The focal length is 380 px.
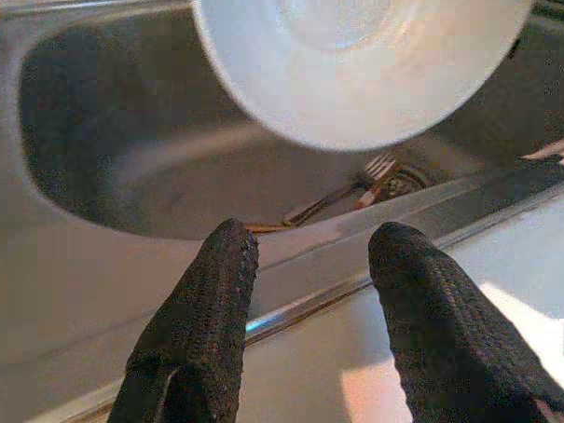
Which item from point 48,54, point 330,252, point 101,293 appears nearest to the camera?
point 101,293

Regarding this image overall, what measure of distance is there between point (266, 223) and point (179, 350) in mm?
360

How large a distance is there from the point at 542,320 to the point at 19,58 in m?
0.368

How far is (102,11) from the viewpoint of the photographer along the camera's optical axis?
372 mm

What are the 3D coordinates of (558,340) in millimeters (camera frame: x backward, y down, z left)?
(-127, 44, -93)

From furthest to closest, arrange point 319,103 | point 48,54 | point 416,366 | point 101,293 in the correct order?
1. point 48,54
2. point 319,103
3. point 101,293
4. point 416,366

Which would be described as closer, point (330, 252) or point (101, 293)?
point (101, 293)

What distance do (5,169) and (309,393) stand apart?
0.177 meters

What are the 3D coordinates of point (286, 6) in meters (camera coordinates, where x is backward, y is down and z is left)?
(-0.211, -0.115, -0.003)

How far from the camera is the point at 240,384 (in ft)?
0.231

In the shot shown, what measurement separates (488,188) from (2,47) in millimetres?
360

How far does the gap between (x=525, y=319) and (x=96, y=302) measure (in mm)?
143

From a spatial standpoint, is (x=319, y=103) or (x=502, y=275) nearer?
(x=502, y=275)

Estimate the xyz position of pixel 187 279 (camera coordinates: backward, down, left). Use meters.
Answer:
(-0.075, 0.013, 0.019)

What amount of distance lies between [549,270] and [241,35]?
175 mm

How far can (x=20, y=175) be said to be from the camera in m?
0.179

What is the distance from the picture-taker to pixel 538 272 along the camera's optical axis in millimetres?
144

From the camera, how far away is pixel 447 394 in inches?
2.48

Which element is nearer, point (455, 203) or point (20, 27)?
point (455, 203)

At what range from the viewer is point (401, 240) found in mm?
87

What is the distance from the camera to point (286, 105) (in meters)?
0.205

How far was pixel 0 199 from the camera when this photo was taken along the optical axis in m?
0.162

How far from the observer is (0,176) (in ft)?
0.580
